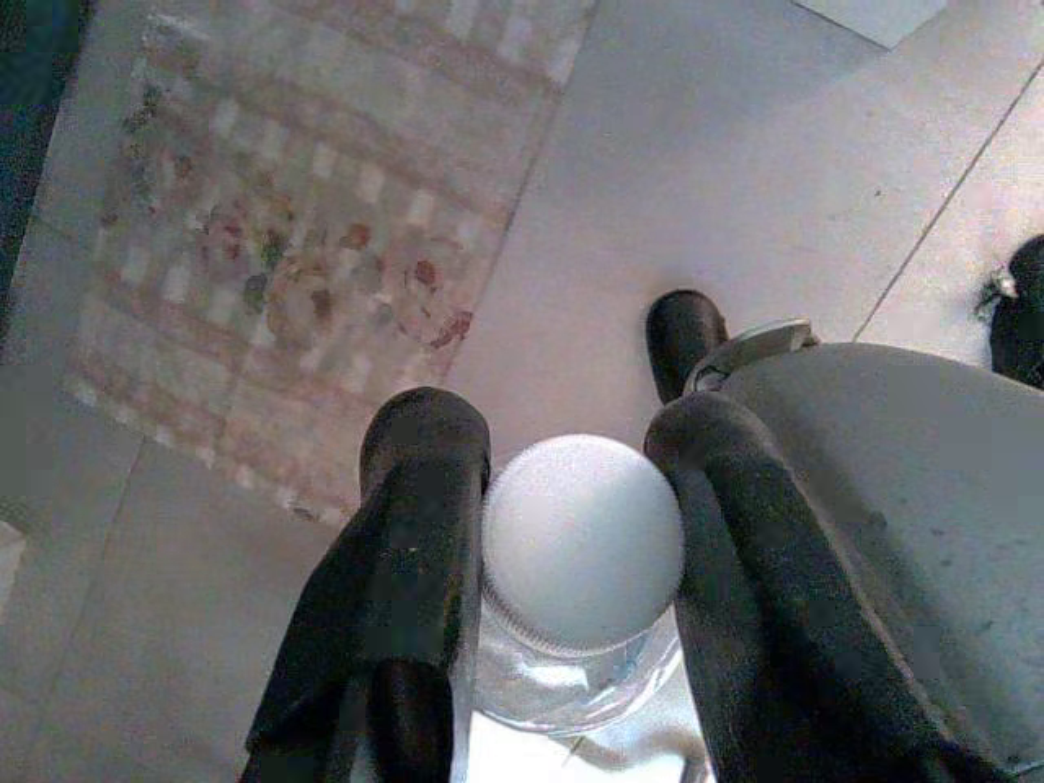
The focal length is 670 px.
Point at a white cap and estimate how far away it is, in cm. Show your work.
Location: (581, 526)
Edge pixels: (583, 434), (583, 651)
Size in pixels = 651 − 434 = 217 px
Real size ≈ 2.7 cm
Depth = focal length × real size / size in pixels = 670 × 2.7 / 217 = 8.3 cm
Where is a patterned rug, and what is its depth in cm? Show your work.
Location: (317, 178)
Edge pixels: (123, 129), (488, 273)
Size in pixels = √((488 − 123)² + (273 − 129)²) = 392 px
Real size ≈ 39.3 cm
Depth = focal length × real size / size in pixels = 670 × 39.3 / 392 = 67.2 cm
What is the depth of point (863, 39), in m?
0.530
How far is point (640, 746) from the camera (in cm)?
67.2
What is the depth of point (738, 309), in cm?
58.6
